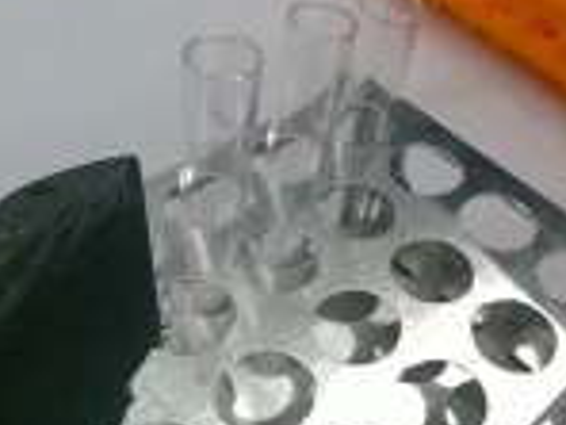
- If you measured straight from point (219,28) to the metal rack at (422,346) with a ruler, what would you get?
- 23.6 cm
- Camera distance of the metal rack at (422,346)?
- 16.9 cm
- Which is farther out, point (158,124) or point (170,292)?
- point (158,124)
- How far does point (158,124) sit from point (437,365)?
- 18.9 cm
